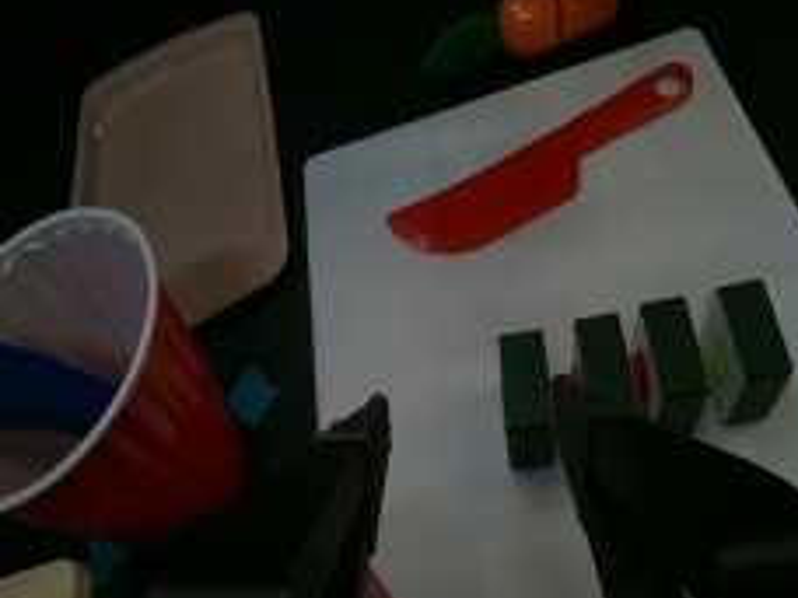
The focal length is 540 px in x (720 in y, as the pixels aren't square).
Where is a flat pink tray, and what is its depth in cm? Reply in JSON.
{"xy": [169, 152], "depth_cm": 35.2}
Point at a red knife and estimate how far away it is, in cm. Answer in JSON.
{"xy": [526, 173], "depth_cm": 29.5}
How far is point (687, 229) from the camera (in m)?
0.27
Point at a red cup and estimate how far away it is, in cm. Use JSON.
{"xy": [99, 361], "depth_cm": 23.9}
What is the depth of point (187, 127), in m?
0.36
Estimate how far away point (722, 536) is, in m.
0.07
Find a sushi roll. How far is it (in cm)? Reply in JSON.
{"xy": [645, 372], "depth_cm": 21.6}
